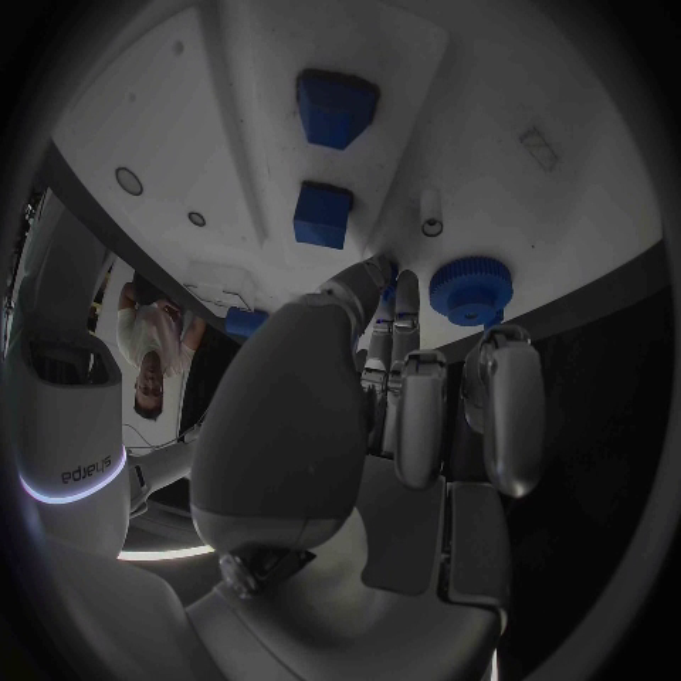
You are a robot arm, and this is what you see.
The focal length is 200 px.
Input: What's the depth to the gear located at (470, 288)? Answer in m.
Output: 0.104 meters.
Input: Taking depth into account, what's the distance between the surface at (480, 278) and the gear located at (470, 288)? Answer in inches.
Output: roughly 0.4 inches
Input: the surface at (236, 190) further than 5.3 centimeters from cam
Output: Yes
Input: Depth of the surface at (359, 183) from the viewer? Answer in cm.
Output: About 6.7 centimeters from the camera.
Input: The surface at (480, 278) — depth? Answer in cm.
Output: Looks like 9.5 centimeters.
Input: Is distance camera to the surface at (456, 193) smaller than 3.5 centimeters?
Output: No
